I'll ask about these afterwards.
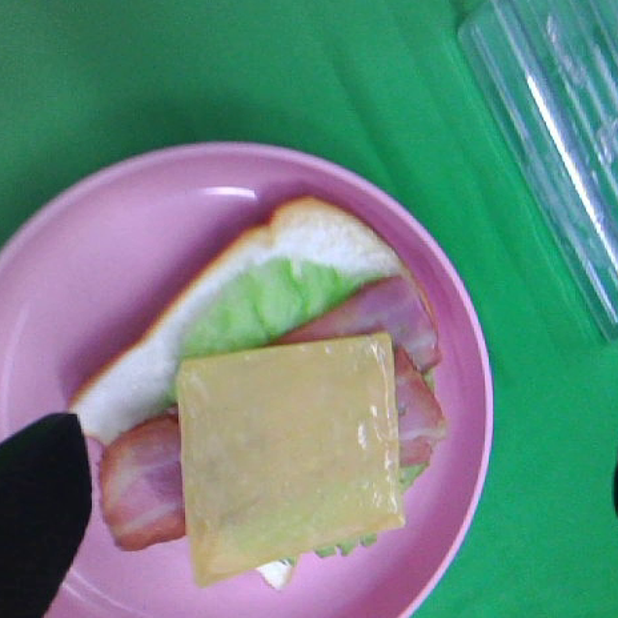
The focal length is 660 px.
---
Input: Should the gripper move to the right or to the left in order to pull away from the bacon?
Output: right
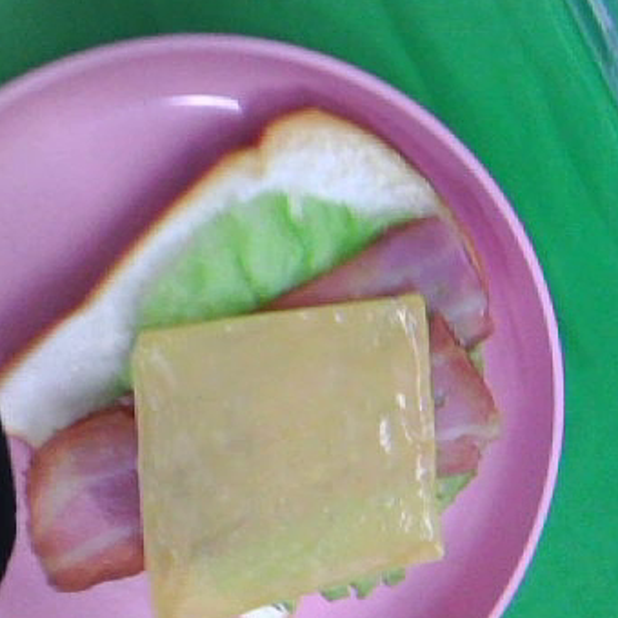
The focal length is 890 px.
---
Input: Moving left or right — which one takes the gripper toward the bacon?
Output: left
